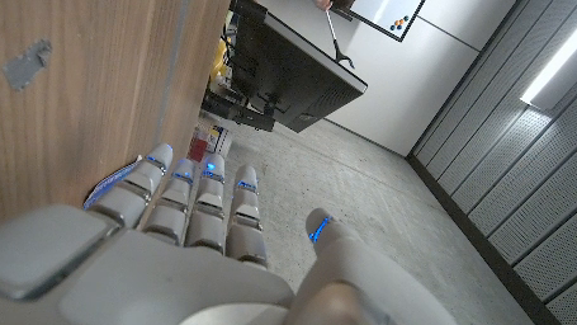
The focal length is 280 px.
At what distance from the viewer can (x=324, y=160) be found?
1600mm

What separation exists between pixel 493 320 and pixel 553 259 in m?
0.45

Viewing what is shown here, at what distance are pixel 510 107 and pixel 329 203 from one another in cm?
136.1

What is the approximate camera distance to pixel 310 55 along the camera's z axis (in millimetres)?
703

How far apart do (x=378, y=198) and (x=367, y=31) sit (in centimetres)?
119.2

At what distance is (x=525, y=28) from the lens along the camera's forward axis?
1.95 meters

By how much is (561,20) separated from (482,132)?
2.101 ft

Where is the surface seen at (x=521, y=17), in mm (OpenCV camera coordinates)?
(1490, -855, 2026)

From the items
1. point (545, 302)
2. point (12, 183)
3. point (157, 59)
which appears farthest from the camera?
point (545, 302)

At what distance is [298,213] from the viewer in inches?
41.22

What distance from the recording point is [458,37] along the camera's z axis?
216.5cm

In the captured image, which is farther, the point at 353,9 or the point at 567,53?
the point at 353,9

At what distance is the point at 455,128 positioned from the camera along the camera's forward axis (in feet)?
7.03

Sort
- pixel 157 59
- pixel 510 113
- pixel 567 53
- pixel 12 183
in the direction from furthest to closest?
pixel 510 113
pixel 567 53
pixel 157 59
pixel 12 183

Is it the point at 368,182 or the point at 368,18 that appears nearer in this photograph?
the point at 368,182

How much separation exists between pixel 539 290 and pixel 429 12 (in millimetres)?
1678

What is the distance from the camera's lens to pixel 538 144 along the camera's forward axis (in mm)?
1588

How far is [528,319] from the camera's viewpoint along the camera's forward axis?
1.25 metres

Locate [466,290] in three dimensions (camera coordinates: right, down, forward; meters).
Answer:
(0.718, 0.486, 1.191)

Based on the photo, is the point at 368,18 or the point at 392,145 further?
the point at 392,145

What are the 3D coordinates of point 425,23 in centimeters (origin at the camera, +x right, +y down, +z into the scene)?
(93.8, -88.3, 211.8)

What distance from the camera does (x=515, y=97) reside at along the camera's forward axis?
5.975ft

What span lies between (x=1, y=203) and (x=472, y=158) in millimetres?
2205
